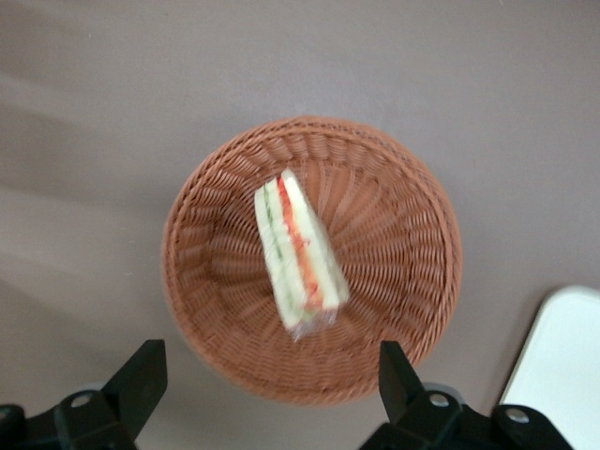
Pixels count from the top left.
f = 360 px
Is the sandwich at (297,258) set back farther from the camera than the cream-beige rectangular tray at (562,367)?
no
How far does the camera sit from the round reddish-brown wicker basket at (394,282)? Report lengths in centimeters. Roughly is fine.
40 centimeters
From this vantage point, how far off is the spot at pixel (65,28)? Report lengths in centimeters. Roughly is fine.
37 centimeters
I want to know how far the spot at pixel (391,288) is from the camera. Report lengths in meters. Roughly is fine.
0.40 meters
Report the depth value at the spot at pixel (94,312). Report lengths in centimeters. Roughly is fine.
43 centimeters
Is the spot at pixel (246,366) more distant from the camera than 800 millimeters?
no
